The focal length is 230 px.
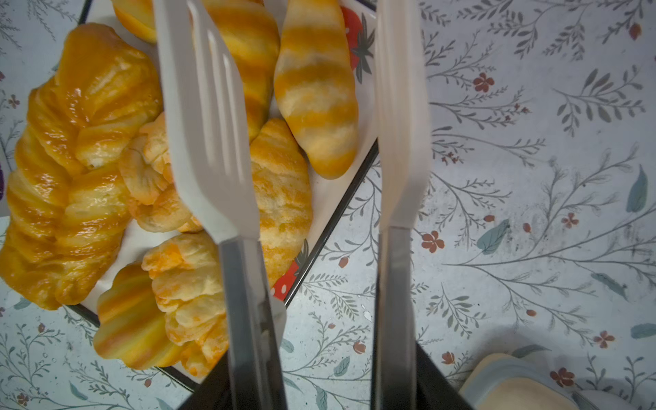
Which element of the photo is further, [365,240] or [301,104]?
[365,240]

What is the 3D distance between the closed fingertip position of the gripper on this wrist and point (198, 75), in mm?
96

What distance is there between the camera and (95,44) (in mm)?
170

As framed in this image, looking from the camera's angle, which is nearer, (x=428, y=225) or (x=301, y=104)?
(x=301, y=104)

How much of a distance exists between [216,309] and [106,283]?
146mm

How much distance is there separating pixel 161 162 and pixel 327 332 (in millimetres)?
197

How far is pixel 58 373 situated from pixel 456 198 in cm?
45.5

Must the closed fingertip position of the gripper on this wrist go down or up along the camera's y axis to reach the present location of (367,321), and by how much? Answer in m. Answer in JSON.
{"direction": "down", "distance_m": 0.056}

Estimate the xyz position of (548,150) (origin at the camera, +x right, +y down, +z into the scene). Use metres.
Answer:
(0.179, -0.037, 0.183)

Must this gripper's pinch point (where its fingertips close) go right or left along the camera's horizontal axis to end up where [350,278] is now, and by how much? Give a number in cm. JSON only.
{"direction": "right", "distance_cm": 2.3}

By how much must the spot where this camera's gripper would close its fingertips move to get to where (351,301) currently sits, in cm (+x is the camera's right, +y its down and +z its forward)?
(2.5, 3.9, 11.9)

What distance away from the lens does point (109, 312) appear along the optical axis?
0.610 feet

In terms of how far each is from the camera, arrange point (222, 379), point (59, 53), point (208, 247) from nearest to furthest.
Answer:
point (222, 379) < point (208, 247) < point (59, 53)

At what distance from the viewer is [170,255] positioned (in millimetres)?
177

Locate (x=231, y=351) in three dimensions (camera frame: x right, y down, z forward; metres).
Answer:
(-0.025, 0.038, 0.061)

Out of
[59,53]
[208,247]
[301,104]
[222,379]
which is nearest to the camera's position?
[222,379]

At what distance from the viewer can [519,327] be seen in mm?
201

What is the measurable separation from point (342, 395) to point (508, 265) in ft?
0.629

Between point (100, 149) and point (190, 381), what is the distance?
21.2 cm

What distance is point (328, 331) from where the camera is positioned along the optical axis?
219 mm

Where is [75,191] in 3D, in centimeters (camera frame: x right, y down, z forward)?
(-20.6, -0.6, 18.8)

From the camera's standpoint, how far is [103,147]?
176 millimetres

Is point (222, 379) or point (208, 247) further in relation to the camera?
point (208, 247)

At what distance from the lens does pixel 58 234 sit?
194 millimetres

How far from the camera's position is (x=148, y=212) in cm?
16.8

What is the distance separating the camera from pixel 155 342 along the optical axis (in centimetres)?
18.8

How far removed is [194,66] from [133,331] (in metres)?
0.211
